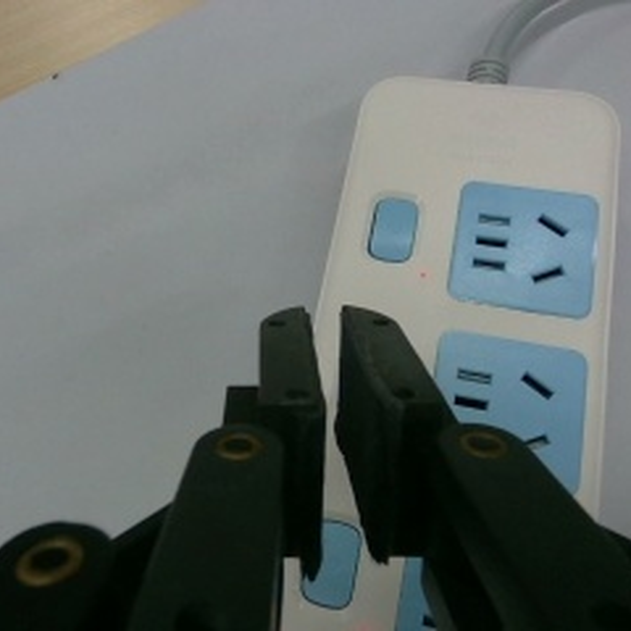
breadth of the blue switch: 1 cm
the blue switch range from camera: 15 cm
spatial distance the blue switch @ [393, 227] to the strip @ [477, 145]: 3 cm
